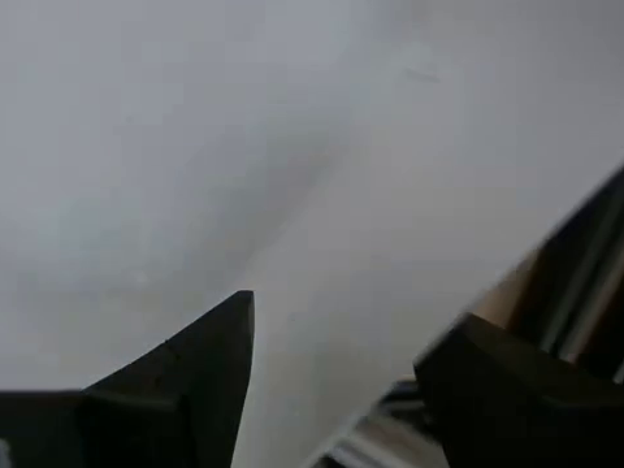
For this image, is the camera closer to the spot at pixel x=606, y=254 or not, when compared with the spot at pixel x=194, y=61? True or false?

False

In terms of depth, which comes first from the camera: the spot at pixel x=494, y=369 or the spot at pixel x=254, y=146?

The spot at pixel x=494, y=369

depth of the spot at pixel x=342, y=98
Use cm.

14.7 cm

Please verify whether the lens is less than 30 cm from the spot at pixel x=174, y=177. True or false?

True

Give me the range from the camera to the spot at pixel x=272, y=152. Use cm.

14.9 cm

